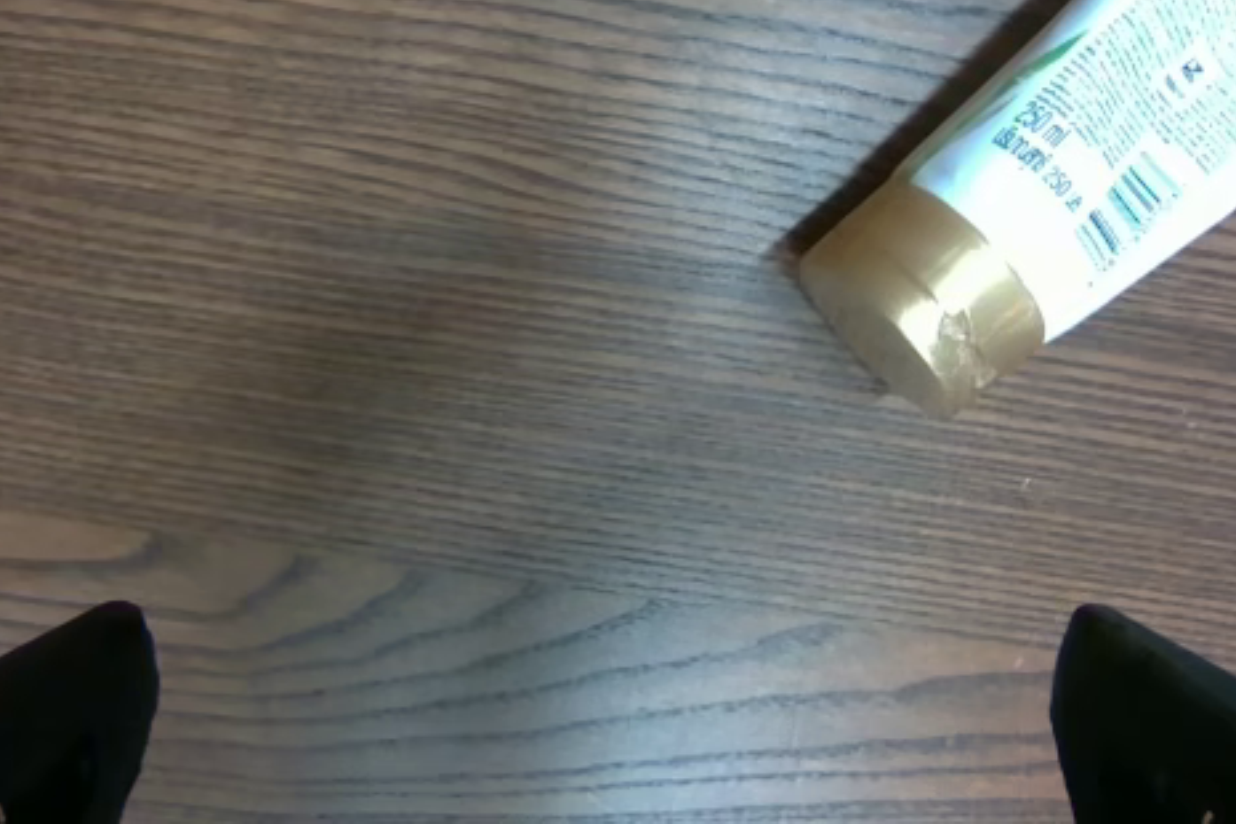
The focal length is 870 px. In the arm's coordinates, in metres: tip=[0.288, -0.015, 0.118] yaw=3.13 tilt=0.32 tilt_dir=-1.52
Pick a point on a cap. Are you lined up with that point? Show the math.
Cap: pixel (915, 291)
Going straight down, the gripper lands at: (598, 410)
Offset right in the image ≈ 0.064 m
Offset up in the image ≈ 0.036 m
Image right, in the arm's axes = (cos(yaw), sin(yaw)) = (cos(3.13), sin(3.13)) = (-1.000, 0.012)
Image up, in the arm's axes = (-sin(yaw), cos(yaw)) = (-0.012, -1.000)
Move = offset right × image right + offset up × image up = 0.064 × (-1.000, 0.012) + 0.036 × (-0.012, -1.000) = (-0.064, -0.035) m
New position = tip + move = (0.288, -0.015) + (-0.064, -0.035) = (0.224, -0.050) m
Length of the move = √((-0.064)² + (-0.035)²) = 0.073 m
Lined up (within 0.02 m)? 0.073 ≥ 0.02, so no
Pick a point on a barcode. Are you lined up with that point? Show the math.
Barcode: pixel (1146, 190)
Going straight down, the gripper lands at: (598, 410)
Offset right in the image ≈ 0.110 m
Offset up in the image ≈ 0.056 m
Image right, in the arm's axes = (cos(yaw), sin(yaw)) = (cos(3.13), sin(3.13)) = (-1.000, 0.012)
Image up, in the arm's axes = (-sin(yaw), cos(yaw)) = (-0.012, -1.000)
Move = offset right × image right + offset up × image up = 0.110 × (-1.000, 0.012) + 0.056 × (-0.012, -1.000) = (-0.111, -0.055) m
New position = tip + move = (0.288, -0.015) + (-0.111, -0.055) = (0.177, -0.070) m
Length of the move = √((-0.111)² + (-0.055)²) = 0.124 m
Lined up (within 0.02 m)? 0.124 ≥ 0.02, so no
